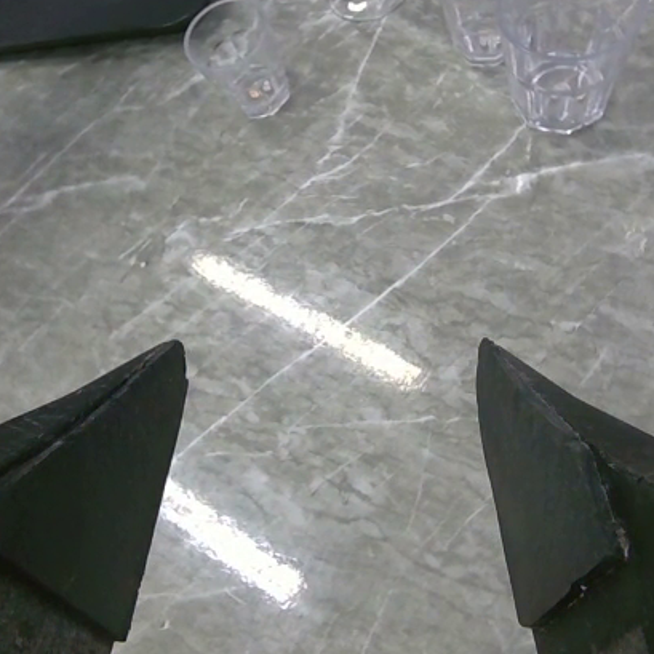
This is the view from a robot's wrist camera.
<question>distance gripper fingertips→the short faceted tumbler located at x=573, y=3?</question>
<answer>roughly 41.3 cm</answer>
